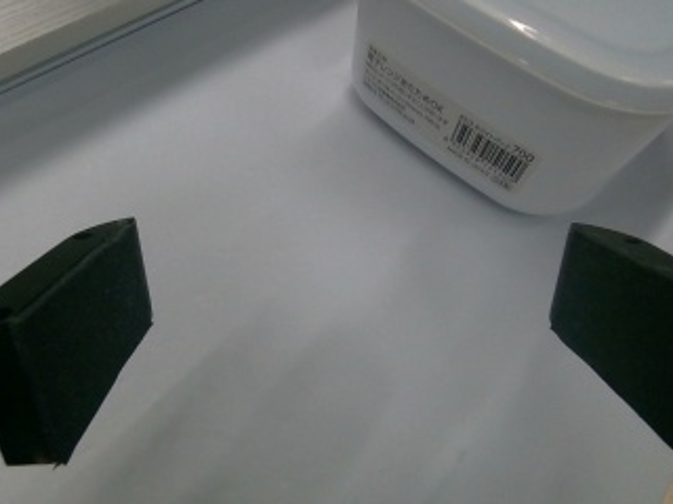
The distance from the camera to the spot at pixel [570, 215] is 17.1 cm.
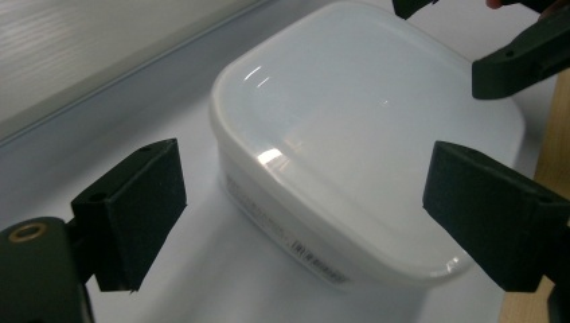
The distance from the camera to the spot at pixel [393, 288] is 14.9 cm.
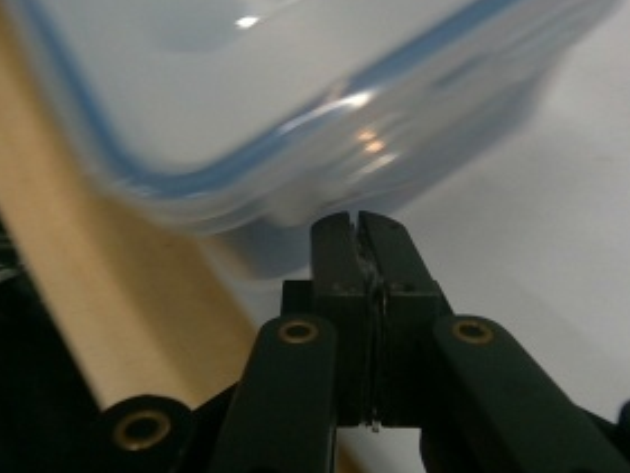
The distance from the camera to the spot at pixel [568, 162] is 15.6 cm.
